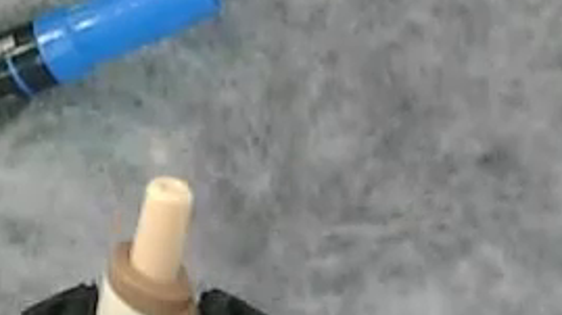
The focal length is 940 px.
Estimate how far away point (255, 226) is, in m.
0.158
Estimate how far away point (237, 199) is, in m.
0.156
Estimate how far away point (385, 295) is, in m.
0.161
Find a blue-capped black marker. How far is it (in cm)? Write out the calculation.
Position in the image: (47, 53)
Edge pixels: (16, 27), (41, 91)
Size in the image = √((41 − 16)² + (91 − 27)²) = 69 px
Physical size ≈ 1.0 cm
Depth = focal length × physical size / size in the image = 940 × 1.0 / 69 = 13.6 cm
